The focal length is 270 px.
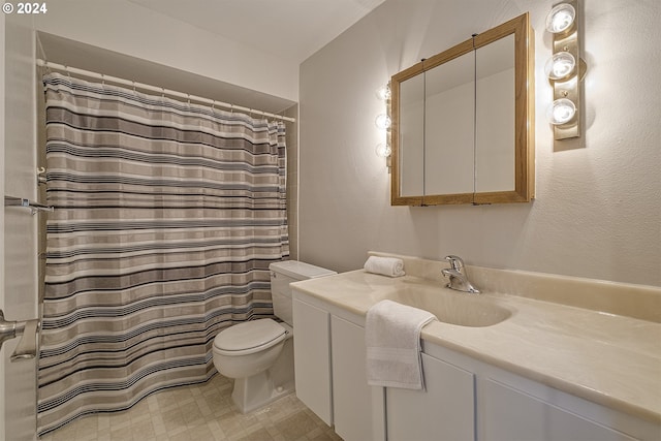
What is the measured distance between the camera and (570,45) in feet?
3.07

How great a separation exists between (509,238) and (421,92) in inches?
31.7

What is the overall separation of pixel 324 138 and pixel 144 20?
1.29 meters

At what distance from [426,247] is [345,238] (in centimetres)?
59

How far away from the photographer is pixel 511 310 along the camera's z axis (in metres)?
0.96

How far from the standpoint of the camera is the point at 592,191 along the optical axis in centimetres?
92

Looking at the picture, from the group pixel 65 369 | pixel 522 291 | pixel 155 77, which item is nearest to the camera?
pixel 522 291

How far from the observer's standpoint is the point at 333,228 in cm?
195

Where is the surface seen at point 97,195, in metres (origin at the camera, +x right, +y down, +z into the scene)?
(-1.35, -0.14, 1.58)

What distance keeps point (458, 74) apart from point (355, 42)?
821 millimetres

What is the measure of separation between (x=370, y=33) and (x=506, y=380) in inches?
72.2

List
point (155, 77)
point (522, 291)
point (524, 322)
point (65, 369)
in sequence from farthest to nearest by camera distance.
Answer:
1. point (155, 77)
2. point (65, 369)
3. point (522, 291)
4. point (524, 322)

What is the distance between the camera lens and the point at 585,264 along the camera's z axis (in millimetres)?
945

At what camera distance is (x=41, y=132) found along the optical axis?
1600 mm

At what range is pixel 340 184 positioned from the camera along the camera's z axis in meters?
1.88

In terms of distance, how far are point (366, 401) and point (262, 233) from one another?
1.45 m

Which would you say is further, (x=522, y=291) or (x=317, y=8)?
(x=317, y=8)

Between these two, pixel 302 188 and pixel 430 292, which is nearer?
pixel 430 292

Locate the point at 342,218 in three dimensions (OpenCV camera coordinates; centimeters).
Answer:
(8, -1, 187)

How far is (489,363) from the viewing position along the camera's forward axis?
66cm

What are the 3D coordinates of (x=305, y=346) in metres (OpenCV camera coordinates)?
(-0.12, 0.59, 1.28)

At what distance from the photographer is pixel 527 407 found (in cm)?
61
